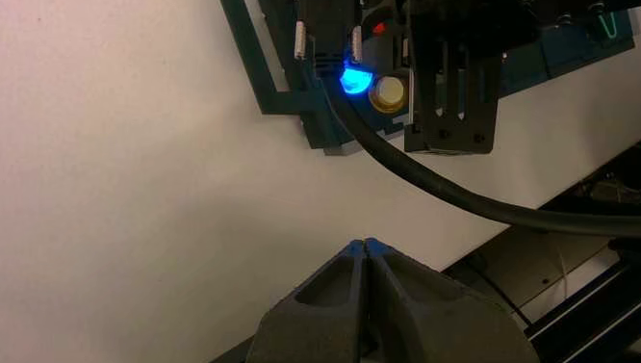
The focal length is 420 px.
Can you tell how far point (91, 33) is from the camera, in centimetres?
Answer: 37 cm
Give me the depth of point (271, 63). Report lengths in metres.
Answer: 0.40 m
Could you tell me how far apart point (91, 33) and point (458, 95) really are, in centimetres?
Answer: 32 cm
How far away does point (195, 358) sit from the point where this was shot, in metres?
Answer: 0.40 m
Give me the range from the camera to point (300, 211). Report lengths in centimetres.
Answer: 41 cm
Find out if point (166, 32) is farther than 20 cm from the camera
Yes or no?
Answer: Yes
